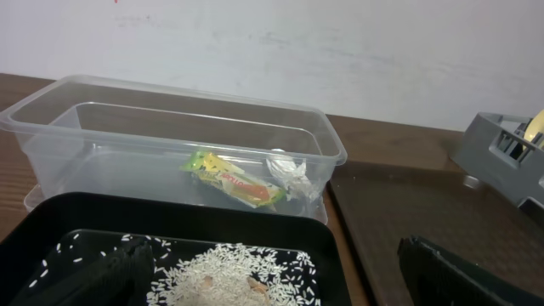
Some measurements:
(1) left or right of the jaws: the paper seen at (287, 172)
Solution: right
(2) left or right of the jaws: the tub seen at (51, 127)
Solution: left
(3) left or right of the jaws: the wrapper seen at (234, 178)
Solution: left
